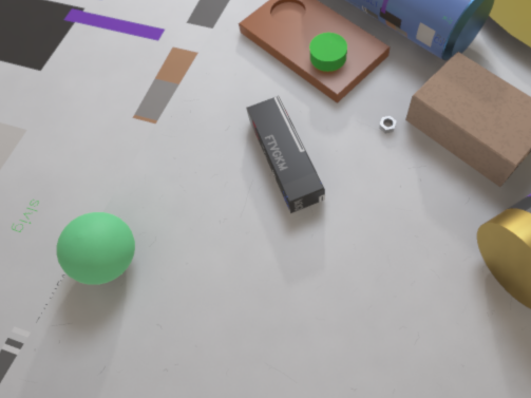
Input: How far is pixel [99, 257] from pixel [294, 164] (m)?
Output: 0.118 m
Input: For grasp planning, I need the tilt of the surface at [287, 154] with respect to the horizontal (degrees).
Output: 0 deg
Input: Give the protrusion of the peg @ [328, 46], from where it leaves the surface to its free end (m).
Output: 0.010 m
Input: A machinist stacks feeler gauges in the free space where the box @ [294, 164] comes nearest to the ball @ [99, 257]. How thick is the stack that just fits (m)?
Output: 0.088 m
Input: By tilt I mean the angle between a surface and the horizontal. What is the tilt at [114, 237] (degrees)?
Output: 50 deg
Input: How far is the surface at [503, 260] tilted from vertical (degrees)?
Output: 0 deg
